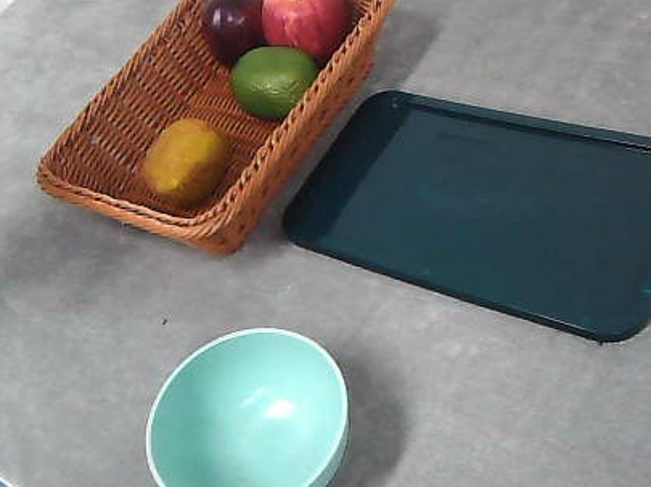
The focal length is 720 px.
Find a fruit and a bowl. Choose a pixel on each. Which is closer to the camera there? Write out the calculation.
Fruit: at (270, 77), depth ≈ 55.7 cm
Bowl: at (248, 415), depth ≈ 45.8 cm
Compare the depths: 45.8 < 55.7
Closer to the camera: bowl
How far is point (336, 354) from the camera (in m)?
0.481
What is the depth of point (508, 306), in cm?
45.5
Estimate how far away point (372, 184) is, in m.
0.547
